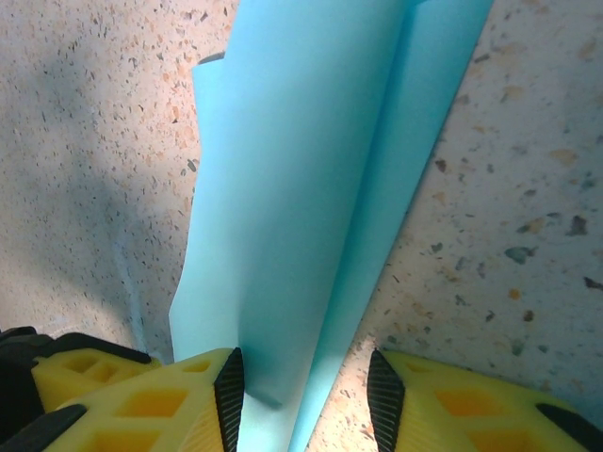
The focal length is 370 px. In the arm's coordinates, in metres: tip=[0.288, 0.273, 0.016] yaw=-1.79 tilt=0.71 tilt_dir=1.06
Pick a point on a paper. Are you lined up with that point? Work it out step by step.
Paper: pixel (317, 145)
Where the gripper would land if it went straight down: (308, 366)
Offset right in the image ≈ 0.004 m
Offset up in the image ≈ 0.055 m
Image right, in the arm's axes = (cos(yaw), sin(yaw)) = (cos(-1.79), sin(-1.79)) = (-0.217, -0.976)
Image up, in the arm's axes = (-sin(yaw), cos(yaw)) = (0.976, -0.217)
Move = offset right × image right + offset up × image up = 0.004 × (-0.217, -0.976) + 0.055 × (0.976, -0.217) = (0.053, -0.016) m
Goal = tip + move = (0.288, 0.273) + (0.053, -0.016) = (0.341, 0.257) m
Distance to move = √(0.053² + (-0.016)²) = 0.055 m
Lined up (within 0.02 m)? 0.055 ≥ 0.02, so no
